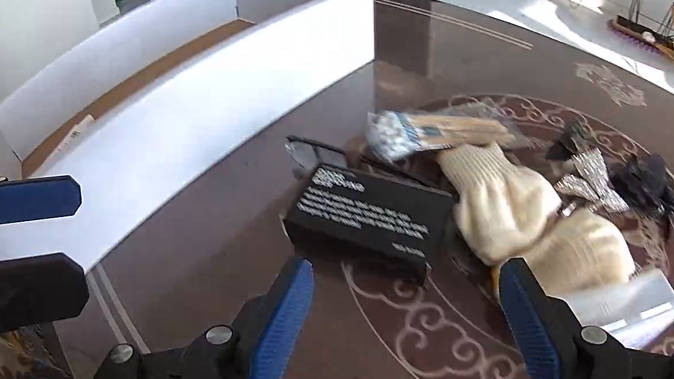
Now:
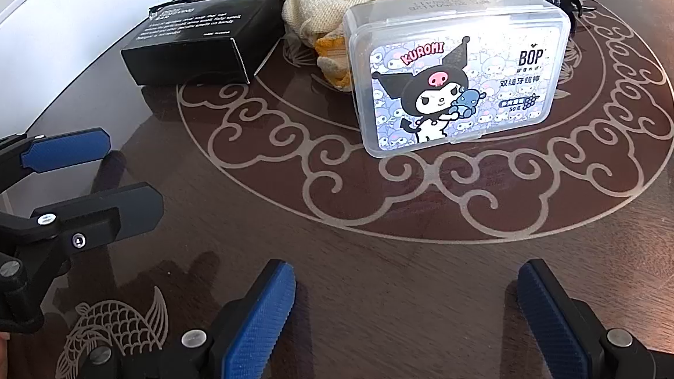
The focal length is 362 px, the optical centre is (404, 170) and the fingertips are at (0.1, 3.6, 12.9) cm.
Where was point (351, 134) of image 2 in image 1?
[515, 356]
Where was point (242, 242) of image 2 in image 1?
out of view
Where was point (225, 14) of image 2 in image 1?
[407, 218]
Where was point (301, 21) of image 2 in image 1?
[480, 243]
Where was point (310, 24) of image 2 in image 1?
[490, 251]
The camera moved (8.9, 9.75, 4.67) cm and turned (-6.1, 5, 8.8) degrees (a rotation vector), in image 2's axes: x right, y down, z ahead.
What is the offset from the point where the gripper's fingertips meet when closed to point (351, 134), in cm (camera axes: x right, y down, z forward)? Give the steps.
Match in image 1: (515, 356)
Lens distortion: too large to triangulate
Estimated depth ≈ 16.1 cm
Right of the camera = (x - centre x) × depth / focal length = (351 - 404) × 16.1 / 362 = -2.4 cm
Down from the camera = (y - centre y) × depth / focal length = (134 - 170) × 16.1 / 362 = -1.6 cm
Offset = (right, down, depth) - fingertips = (-2.4, -1.6, 16.1) - (0.1, 3.6, 12.9) = (-2.5, -5.2, 3.2) cm
Between the fingers? no
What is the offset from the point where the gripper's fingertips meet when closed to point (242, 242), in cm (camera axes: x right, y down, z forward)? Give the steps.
Match in image 1: out of view, so can't triangulate
Estimated depth ≈ 12.7 cm
Right of the camera ≈ -6.2 cm
Down from the camera ≈ 2.8 cm
Offset = (right, down, depth) - fingertips = (-6.2, 2.8, 12.7) - (0.1, 3.6, 12.9) = (-6.3, -0.8, -0.2) cm
Between the fingers? no
